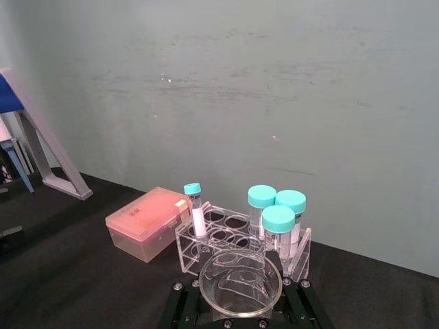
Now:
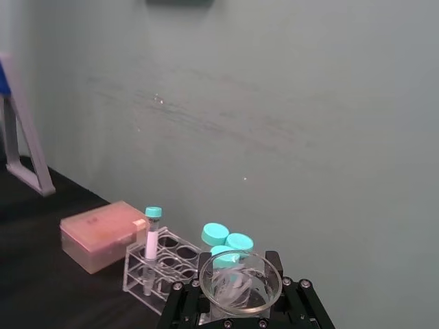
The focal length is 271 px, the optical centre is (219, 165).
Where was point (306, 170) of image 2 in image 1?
[338, 111]
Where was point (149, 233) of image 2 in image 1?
[193, 211]
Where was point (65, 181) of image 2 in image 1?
[99, 182]
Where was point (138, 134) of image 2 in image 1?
[156, 120]
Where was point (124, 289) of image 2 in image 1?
[183, 270]
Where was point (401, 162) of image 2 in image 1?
out of view
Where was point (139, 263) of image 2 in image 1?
[191, 242]
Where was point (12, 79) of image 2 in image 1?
[21, 94]
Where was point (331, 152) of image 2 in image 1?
[363, 84]
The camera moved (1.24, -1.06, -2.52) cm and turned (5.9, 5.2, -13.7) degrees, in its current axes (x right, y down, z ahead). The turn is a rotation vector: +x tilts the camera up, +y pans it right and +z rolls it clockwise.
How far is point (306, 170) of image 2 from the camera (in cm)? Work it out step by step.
Same point in image 1: (338, 111)
Lens distortion: small
Corrected for the turn = (338, 111) rotated by (-5.9, -5.2, 13.7) degrees = (315, 166)
Shift in x = 315 - 306 = 9 px, too small to triangulate
Estimated depth ≈ 63.8 cm
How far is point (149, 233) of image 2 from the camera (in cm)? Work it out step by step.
Same point in image 1: (193, 211)
Lens distortion: small
Corrected for the turn = (193, 211) rotated by (-5.9, -5.2, 13.7) degrees = (153, 230)
Shift in x = 153 - 149 = 4 px, too small to triangulate
Estimated depth ≈ 36.3 cm
